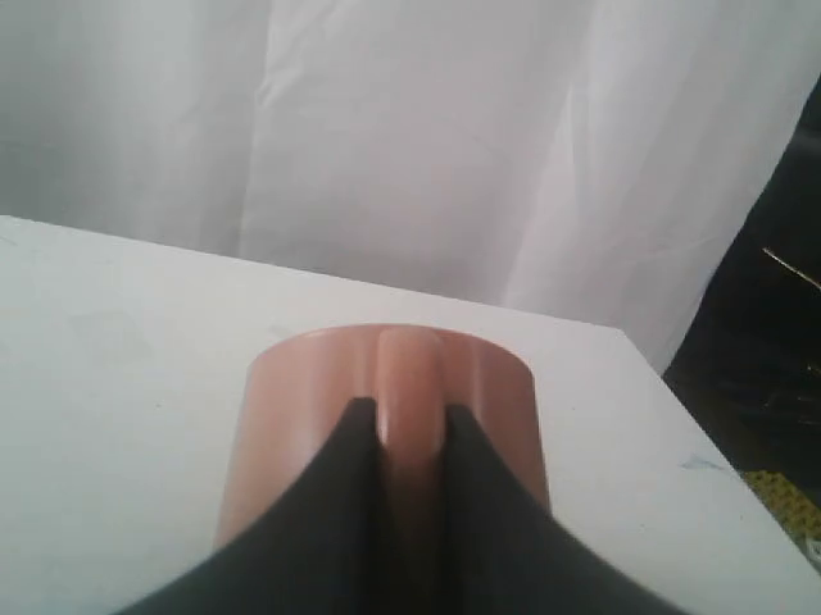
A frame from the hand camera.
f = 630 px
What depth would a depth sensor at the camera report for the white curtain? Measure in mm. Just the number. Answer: 534
